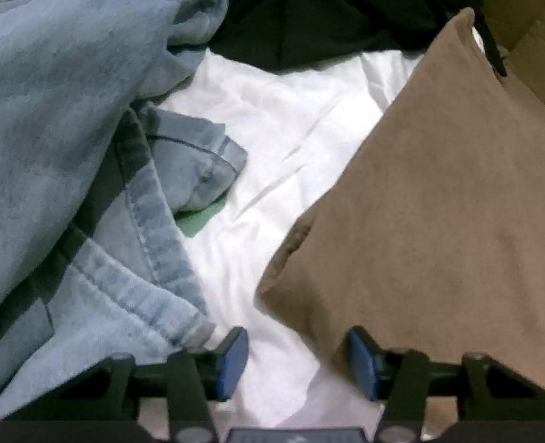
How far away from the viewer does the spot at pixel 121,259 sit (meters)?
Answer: about 0.145 m
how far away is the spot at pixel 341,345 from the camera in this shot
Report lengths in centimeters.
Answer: about 13.8 cm
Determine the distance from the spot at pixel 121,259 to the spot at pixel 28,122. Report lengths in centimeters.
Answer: about 7.4 cm
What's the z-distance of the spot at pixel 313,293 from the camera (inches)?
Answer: about 5.6 in
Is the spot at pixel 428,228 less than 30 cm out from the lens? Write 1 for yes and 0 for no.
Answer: 1
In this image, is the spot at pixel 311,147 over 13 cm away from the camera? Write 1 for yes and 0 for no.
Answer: 1
